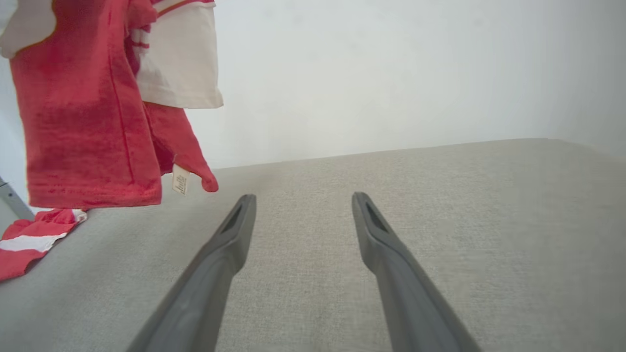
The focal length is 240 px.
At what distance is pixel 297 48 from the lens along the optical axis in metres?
0.58

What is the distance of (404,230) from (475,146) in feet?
0.96

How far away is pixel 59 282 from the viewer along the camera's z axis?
0.992 feet

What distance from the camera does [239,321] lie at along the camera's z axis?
0.710ft

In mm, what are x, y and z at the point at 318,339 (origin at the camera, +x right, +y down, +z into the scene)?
(4, 117, 192)

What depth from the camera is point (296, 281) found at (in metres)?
0.24

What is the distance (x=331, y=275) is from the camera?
234mm

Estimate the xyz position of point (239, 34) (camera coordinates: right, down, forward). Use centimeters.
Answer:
(-18.2, -39.8, 58.0)

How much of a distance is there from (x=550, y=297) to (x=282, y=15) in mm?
674

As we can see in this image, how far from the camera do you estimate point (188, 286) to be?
0.215 ft

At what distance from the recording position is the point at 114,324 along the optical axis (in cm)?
23.7

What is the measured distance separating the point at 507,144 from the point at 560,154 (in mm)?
80

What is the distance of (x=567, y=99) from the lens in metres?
0.54

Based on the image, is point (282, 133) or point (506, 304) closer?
point (506, 304)

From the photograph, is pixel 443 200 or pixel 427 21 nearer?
pixel 443 200

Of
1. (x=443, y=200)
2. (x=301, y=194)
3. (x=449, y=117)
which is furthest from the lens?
(x=449, y=117)

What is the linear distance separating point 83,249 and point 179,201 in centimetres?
15.2
